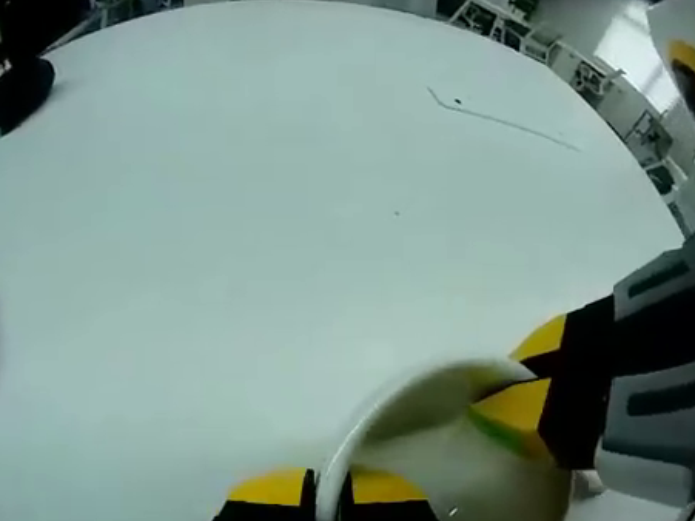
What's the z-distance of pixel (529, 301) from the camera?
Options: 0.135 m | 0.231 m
0.231 m
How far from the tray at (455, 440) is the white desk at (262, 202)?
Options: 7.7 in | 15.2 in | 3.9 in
7.7 in
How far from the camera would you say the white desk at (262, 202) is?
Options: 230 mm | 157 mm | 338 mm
230 mm
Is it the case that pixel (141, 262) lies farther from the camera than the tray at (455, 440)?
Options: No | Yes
Yes
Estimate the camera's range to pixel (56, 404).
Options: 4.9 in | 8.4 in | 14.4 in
4.9 in
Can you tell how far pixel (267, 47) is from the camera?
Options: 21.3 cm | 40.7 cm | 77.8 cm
40.7 cm
